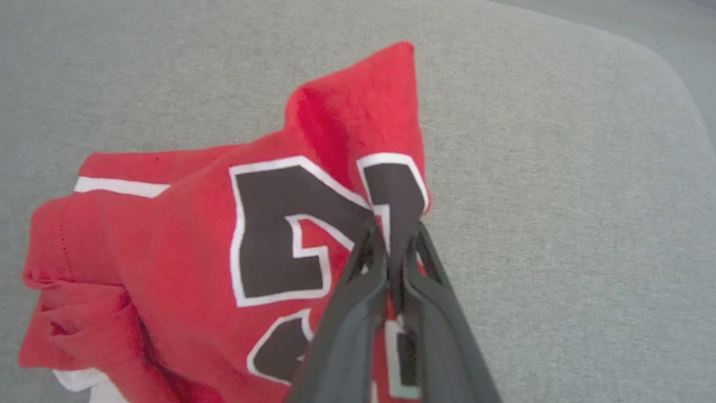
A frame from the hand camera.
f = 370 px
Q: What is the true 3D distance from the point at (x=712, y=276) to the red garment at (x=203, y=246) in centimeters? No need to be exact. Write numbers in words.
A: thirty-two centimetres
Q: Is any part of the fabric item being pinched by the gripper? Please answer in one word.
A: Yes
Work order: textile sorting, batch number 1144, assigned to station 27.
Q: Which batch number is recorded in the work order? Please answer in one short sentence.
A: The batch number recorded is 1144.
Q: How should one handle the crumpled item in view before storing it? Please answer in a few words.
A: Smooth it out and fold neatly.
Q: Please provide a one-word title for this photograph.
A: Laundry
